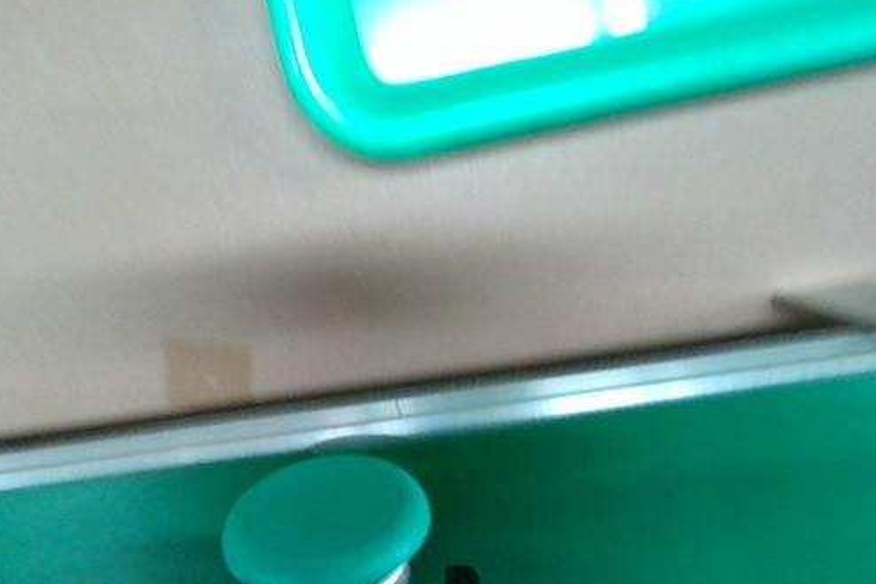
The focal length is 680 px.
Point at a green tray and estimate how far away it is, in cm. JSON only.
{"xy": [423, 43], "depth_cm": 20.3}
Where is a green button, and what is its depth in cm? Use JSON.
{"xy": [318, 531], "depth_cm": 12.6}
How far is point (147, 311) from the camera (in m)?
0.225
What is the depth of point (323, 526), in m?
0.127
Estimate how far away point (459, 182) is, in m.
0.214
